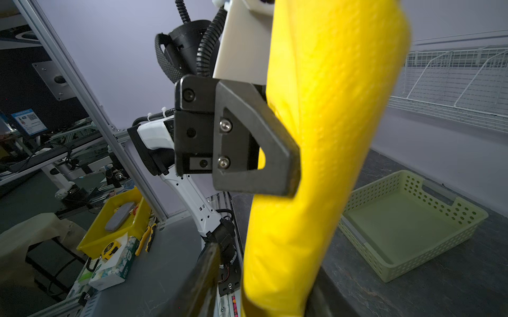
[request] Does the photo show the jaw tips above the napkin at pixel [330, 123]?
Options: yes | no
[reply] no
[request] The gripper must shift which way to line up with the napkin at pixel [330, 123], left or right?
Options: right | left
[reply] right
